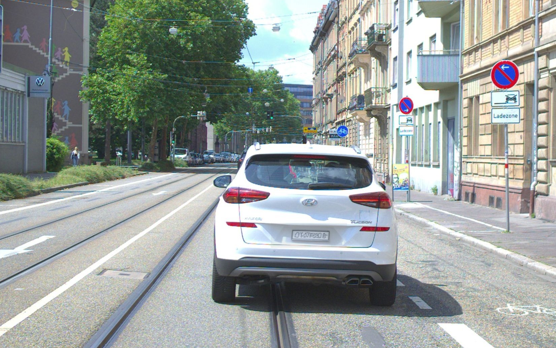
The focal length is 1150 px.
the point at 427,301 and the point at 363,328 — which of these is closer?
the point at 363,328

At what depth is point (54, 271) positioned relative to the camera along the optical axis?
47.6 feet

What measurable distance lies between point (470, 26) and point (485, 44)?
271cm

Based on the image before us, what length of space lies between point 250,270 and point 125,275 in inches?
168

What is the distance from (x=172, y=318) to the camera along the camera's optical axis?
11.0m

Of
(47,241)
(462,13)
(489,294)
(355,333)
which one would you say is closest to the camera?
(355,333)

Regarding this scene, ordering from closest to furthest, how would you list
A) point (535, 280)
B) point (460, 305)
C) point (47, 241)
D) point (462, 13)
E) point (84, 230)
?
point (460, 305)
point (535, 280)
point (47, 241)
point (84, 230)
point (462, 13)

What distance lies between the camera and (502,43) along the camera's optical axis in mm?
33817

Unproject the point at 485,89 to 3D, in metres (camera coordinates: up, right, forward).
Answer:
(2.66, 6.58, 36.46)

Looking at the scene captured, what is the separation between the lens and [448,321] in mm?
11260

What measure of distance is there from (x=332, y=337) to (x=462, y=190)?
3089 centimetres

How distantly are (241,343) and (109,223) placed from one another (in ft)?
47.8

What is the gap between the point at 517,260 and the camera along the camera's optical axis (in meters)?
18.1

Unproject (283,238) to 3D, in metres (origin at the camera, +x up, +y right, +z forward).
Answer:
(-0.59, 0.05, 10.60)

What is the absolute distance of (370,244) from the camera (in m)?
10.6

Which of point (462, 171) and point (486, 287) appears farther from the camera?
point (462, 171)

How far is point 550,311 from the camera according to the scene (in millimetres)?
12135

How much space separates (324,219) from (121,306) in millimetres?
2461

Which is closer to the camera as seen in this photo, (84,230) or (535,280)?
(535,280)

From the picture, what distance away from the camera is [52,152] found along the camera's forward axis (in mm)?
70687

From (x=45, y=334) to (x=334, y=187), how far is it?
9.76 ft

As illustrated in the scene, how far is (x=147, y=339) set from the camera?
31.4ft

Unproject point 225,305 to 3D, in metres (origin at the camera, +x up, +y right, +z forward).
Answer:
(-1.26, -0.50, 11.13)
